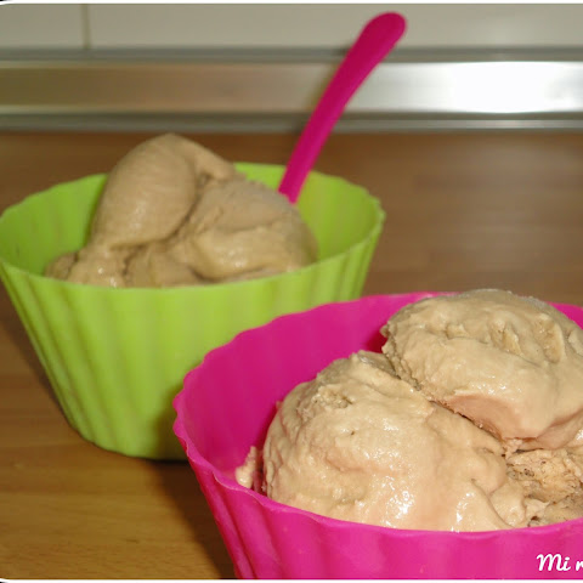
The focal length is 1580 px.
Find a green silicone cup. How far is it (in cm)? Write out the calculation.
Position in the image: (167, 323)
Edges: (32, 341), (374, 247)
Size in pixels = sqrt((374 - 32)^2 + (341 - 247)^2) = 355 px
Actual size: about 7.9 cm
Depth = focal length * actual size / size in pixels = 1580 * 7.9 / 355 = 35.2 cm
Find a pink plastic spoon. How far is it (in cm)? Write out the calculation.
Position in the image: (340, 95)
Edges: (282, 192), (391, 12)
Size in pixels = sqrt((391 - 282)^2 + (192 - 12)^2) = 210 px
Actual size: about 5.7 cm
Depth = focal length * actual size / size in pixels = 1580 * 5.7 / 210 = 42.9 cm
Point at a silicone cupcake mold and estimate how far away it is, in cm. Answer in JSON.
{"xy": [378, 550], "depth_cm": 25.1}
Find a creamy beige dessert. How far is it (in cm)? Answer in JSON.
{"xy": [463, 422], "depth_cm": 28.1}
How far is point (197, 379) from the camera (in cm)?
29.8
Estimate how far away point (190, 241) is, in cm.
37.3
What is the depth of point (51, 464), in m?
0.367
